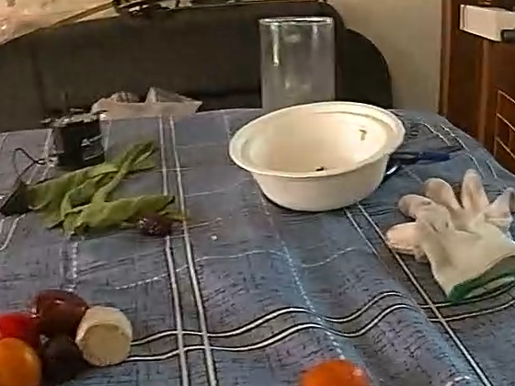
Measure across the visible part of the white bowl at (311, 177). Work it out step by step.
Physical size ≈ 13.3 cm
Edge pixels: (230, 156), (389, 156)
Apparent size = 389 - 230 = 159 px
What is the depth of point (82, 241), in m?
0.431
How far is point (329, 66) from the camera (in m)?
0.579
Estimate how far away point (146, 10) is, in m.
1.415
